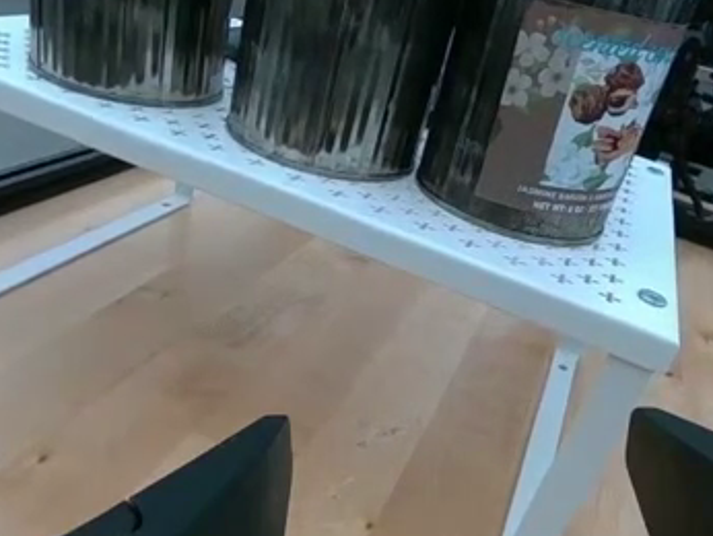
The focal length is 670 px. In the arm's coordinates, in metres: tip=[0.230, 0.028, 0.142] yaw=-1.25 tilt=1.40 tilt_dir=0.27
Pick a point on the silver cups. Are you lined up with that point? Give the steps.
Silver cups: at (328, 44)
Where the gripper would land, going straight down: below the picture
Error right in the picture ≈ -0.041 m
Error up in the picture ≈ 0.142 m
Picture right, in the arm's axes = (cos(yaw), sin(yaw)) = (cos(-1.25), sin(-1.25)) = (0.315, -0.949)
Picture up, in the arm's axes = (-sin(yaw), cos(yaw)) = (0.949, 0.315)
Move = error right × picture right + error up × picture up = -0.041 × (0.315, -0.949) + 0.142 × (0.949, 0.315) = (0.122, 0.084) m
Target = tip + move = (0.230, 0.028) + (0.122, 0.084) = (0.352, 0.112) m
Length of the move = √(0.122² + 0.084²) = 0.148 m
Lined up (within 0.02 m)? 0.148 ≥ 0.02, so no
